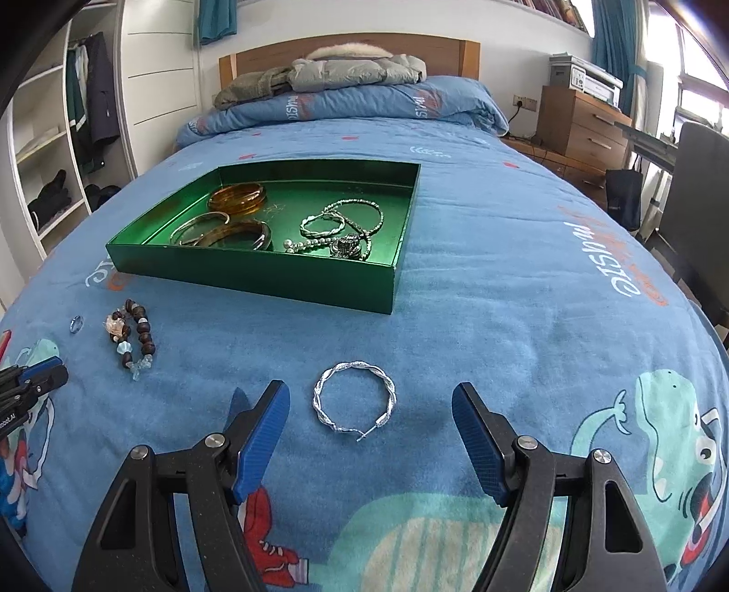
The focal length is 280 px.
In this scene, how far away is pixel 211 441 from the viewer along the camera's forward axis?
6.8 cm

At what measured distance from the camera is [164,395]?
12.3cm

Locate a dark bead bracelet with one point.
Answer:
[132, 337]

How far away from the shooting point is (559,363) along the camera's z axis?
0.452ft

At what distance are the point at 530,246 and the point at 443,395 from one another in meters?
0.185

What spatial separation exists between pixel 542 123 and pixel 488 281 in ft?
6.041

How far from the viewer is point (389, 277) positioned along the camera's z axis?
14.8 cm

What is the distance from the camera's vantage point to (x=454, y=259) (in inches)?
8.22

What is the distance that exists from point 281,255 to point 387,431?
0.110 meters

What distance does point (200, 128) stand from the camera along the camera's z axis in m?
0.939

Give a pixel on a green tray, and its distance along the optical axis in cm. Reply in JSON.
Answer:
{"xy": [255, 278], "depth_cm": 17.0}

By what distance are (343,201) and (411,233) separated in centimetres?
8.9

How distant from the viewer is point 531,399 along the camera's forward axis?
12.4 cm

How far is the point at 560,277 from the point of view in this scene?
0.197 meters

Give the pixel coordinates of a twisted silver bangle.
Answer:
[354, 401]

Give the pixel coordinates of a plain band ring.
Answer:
(75, 324)

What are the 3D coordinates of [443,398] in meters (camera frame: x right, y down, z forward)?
(0.035, 0.042, 0.128)

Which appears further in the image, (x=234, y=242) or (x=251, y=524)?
(x=234, y=242)

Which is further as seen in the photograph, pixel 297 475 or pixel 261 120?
pixel 261 120

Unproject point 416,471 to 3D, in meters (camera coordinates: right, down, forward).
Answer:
(0.019, 0.067, 0.104)

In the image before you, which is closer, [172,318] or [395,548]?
[395,548]
